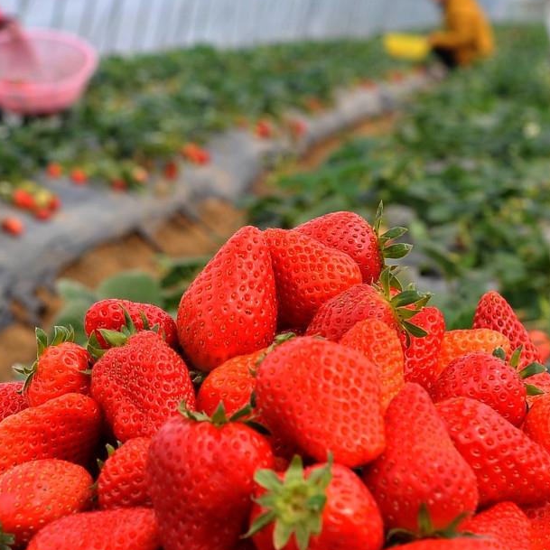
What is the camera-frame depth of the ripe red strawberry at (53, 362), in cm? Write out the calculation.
Edges: (38, 330), (38, 405)
Physical size across the line of sight ≈ 3.2 cm
Size in pixels = 405 - 330 = 75 px
Focal length ≈ 1070 px
Depth = focal length * physical size / size in pixels = 1070 * 3.2 / 75 = 45.7 cm
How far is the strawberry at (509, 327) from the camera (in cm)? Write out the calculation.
Edges: (475, 311), (538, 356)
Physical size across the line of sight ≈ 3.8 cm
Size in pixels = sqrt((538 - 475)^2 + (356 - 311)^2) = 77 px
Depth = focal length * physical size / size in pixels = 1070 * 3.8 / 77 = 52.8 cm
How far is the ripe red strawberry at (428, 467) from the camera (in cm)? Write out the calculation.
Edges: (399, 390), (471, 515)
Physical size across the line of sight ≈ 5.0 cm
Size in pixels = sqrt((471 - 399)^2 + (515 - 390)^2) = 144 px
Depth = focal length * physical size / size in pixels = 1070 * 5.0 / 144 = 37.2 cm
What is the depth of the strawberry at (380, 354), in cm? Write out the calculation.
Edges: (358, 322), (402, 387)
Physical size across the line of sight ≈ 3.0 cm
Size in pixels = sqrt((402 - 358)^2 + (387 - 322)^2) = 78 px
Depth = focal length * physical size / size in pixels = 1070 * 3.0 / 78 = 41.2 cm
